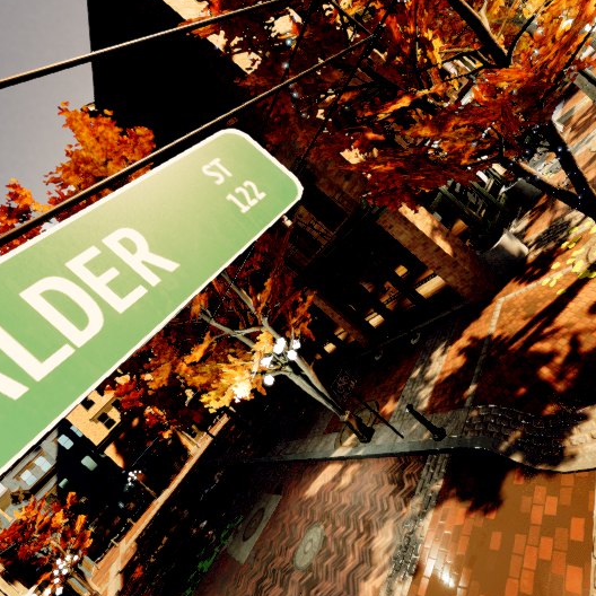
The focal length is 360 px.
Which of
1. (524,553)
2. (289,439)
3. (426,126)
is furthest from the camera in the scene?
(289,439)

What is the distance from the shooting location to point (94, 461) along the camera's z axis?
46.2 meters

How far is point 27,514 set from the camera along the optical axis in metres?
25.1

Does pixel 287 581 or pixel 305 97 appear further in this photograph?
pixel 287 581

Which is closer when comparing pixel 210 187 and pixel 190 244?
pixel 190 244

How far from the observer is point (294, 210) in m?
11.8

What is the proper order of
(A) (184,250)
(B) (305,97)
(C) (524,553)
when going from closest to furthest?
(A) (184,250) < (C) (524,553) < (B) (305,97)

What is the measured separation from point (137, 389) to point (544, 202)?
37397 millimetres

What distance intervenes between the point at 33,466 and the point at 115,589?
99.0ft

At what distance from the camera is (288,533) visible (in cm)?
996

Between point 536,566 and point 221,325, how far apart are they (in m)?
8.02

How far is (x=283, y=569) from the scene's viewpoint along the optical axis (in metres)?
8.92

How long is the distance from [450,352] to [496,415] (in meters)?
2.93

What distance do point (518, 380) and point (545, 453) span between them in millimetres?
1559

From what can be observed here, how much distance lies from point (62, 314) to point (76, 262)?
7.0 inches

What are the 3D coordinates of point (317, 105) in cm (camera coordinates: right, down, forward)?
(40, -407, 737)

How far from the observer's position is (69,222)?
1.17 meters

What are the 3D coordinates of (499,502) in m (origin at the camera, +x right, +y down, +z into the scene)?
(2.86, 2.90, 5.44)

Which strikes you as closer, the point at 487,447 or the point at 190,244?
the point at 190,244

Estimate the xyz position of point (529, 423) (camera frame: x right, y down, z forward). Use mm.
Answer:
(3602, 1934, 5874)

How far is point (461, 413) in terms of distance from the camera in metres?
7.29

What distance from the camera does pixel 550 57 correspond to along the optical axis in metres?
5.01

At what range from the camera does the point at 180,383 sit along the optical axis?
48.3ft
